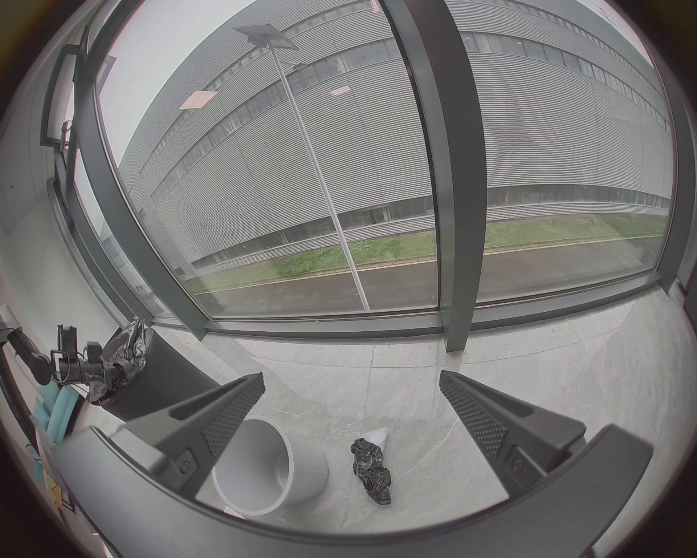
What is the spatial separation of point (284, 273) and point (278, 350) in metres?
0.363

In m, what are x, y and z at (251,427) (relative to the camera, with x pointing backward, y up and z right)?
(-0.355, -0.367, -0.239)

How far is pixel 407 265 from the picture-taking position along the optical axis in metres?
0.584

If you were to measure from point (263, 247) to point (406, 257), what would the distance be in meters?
0.499

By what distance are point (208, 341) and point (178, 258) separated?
0.538m

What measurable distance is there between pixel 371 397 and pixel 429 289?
0.409 m

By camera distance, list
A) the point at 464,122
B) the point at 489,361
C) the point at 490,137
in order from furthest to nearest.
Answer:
the point at 489,361 → the point at 490,137 → the point at 464,122

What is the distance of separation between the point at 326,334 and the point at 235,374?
491mm

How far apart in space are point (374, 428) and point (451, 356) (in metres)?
0.333

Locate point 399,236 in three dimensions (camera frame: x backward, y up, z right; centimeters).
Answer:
(-53.0, 12.3, 15.0)

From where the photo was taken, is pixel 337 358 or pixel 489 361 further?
pixel 337 358

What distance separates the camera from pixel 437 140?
0.292 metres

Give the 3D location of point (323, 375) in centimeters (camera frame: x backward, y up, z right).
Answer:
(-63.6, -35.1, -9.0)

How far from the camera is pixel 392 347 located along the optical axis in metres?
0.643

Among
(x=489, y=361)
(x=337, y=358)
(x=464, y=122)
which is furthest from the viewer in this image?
(x=337, y=358)

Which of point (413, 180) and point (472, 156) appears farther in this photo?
point (413, 180)

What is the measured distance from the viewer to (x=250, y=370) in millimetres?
755

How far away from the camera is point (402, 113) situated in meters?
0.332

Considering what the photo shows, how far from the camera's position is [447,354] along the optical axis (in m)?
0.556

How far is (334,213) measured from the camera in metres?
0.522

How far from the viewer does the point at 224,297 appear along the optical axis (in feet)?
2.953

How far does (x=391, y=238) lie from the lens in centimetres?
53.8

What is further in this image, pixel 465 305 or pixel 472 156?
pixel 465 305
